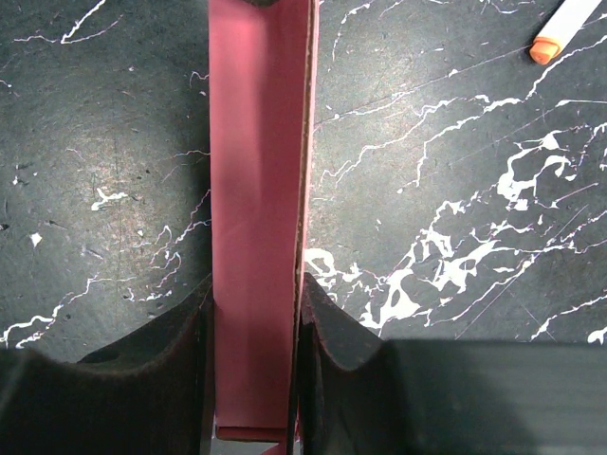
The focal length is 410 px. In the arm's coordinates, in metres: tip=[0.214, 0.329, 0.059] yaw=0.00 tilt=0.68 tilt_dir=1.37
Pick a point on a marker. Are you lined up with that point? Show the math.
Marker: at (565, 23)
Spot straight below the gripper: (258, 280)
Offset right in the picture: about 0.145 m
Offset up in the picture: about 0.102 m
Picture right, in the arm's axes = (cos(yaw), sin(yaw)) = (cos(0.00), sin(0.00)) = (1.000, 0.000)
Picture up, in the arm's axes = (-sin(yaw), cos(yaw)) = (0.000, 1.000)
Move = offset right * picture right + offset up * picture up = 0.145 * (1.000, 0.000) + 0.102 * (0.000, 1.000) = (0.145, 0.102) m
New position = tip + move = (0.214, 0.329) + (0.145, 0.102) = (0.359, 0.431) m
Length of the move = sqrt(0.145^2 + 0.102^2) = 0.177 m
Lined up (within 0.02 m)? 0.177 >= 0.02, so no
